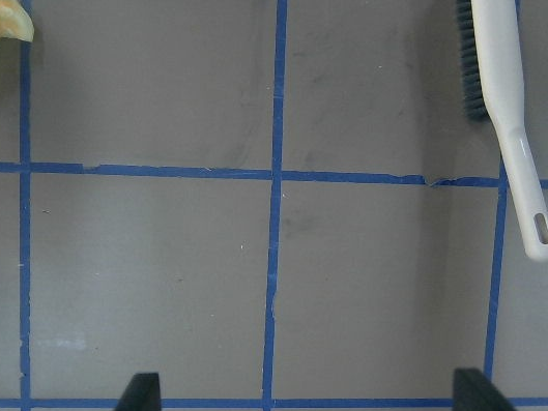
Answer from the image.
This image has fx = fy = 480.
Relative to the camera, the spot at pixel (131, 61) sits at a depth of 45.9cm.
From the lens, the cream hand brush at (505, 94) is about 43.6cm away.
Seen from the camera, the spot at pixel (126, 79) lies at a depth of 46.0cm.
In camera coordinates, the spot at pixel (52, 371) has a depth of 48.1cm.
